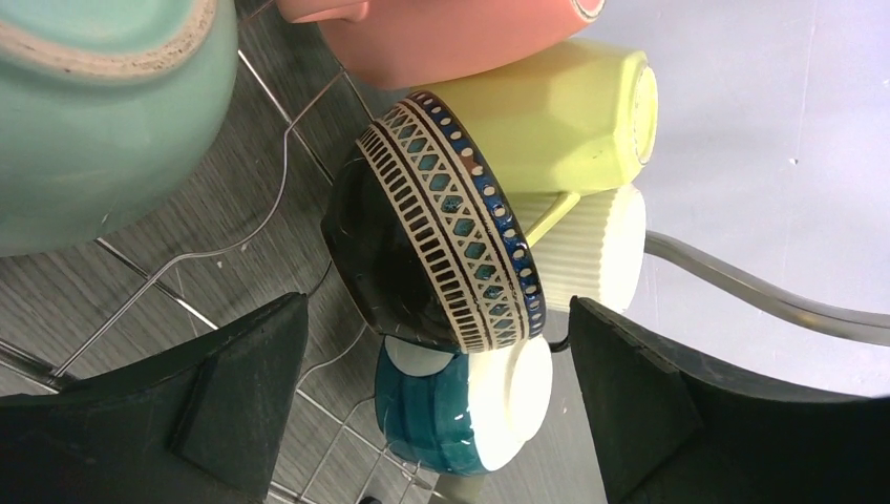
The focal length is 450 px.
**Which lateral direction decreases the gripper's distance from the mug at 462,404?**
right

**Which way in the image, up or down, should the robot move the bowl at 424,238 to put it at the mug?**
down

**If the bowl at 424,238 were pushed to the mug, would it move closer to the viewer or farther from the viewer?**
farther

